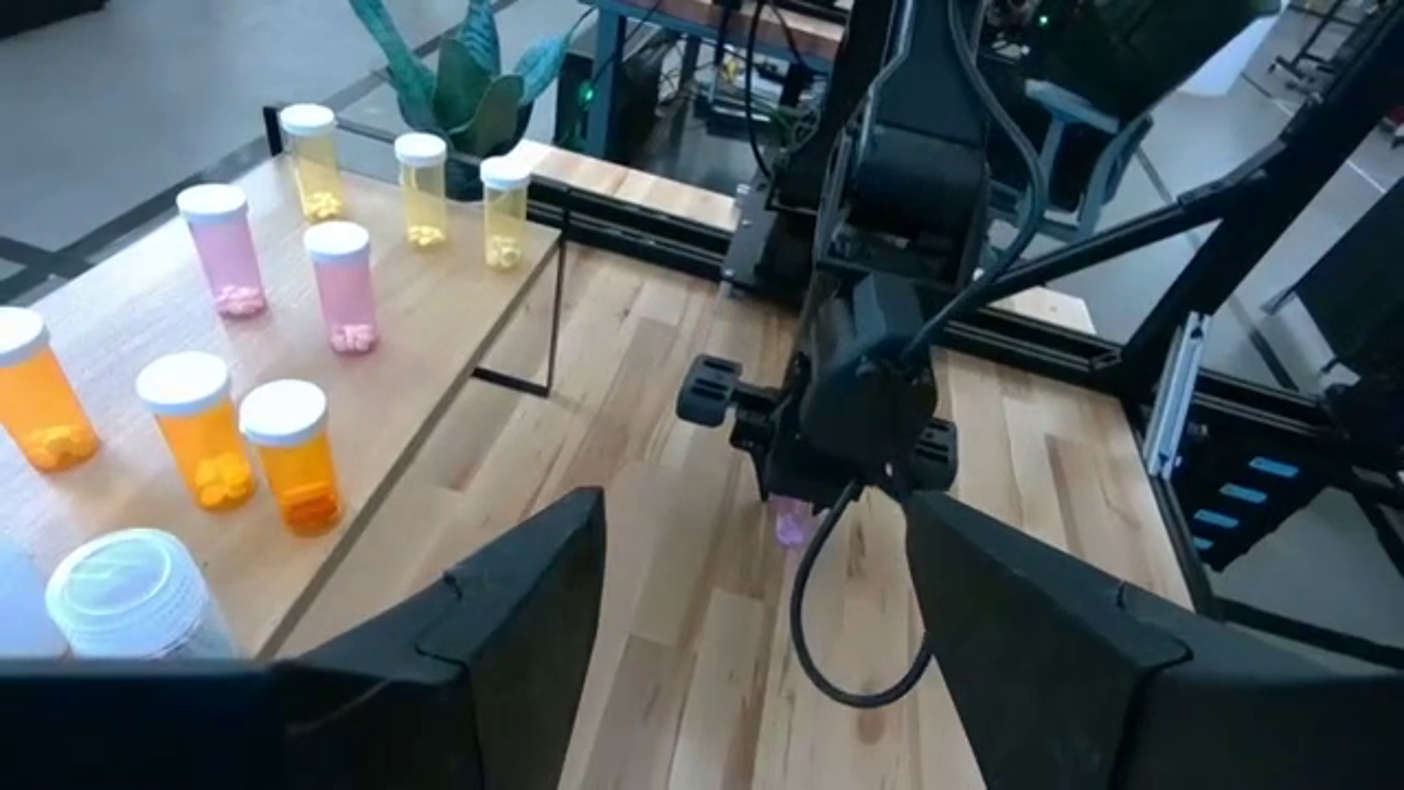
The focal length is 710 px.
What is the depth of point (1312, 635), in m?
1.666
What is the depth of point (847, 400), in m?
0.323
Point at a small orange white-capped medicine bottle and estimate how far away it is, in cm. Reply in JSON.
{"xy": [286, 404], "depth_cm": 24.6}
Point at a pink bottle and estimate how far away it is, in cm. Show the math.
Pixel: (211, 205)
Edge pixels: (205, 185), (248, 314)
Span in the image = sqrt((248 - 205)**2 + (314 - 185)**2) = 136 px
Actual span ~ 6.3 cm
Depth = focal length * actual span / span in the image = 710 * 6.3 / 136 = 32.9 cm
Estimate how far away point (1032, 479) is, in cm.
60.7
